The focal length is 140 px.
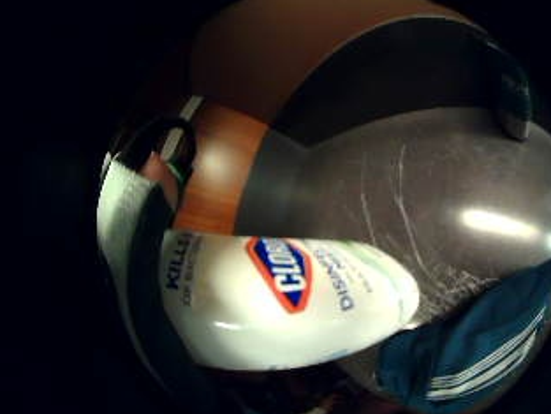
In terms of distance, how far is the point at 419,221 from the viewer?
161mm

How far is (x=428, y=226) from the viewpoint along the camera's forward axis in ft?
0.463

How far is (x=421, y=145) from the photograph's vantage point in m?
0.173

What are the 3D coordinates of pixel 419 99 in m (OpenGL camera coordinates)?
(0.309, 0.277, -0.151)

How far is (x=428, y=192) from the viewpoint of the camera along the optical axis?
149mm

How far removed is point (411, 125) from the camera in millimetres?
204

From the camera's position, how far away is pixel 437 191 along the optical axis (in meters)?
0.132

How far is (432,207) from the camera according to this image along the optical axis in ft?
0.457

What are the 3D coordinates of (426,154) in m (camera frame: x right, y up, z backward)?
(0.289, 0.116, -0.160)

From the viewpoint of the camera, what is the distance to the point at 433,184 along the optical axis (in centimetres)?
14.0

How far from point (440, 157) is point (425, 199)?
0.098 meters

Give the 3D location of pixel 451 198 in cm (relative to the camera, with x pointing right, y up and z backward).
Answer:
(27.2, 1.7, -10.3)

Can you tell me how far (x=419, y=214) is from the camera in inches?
6.41
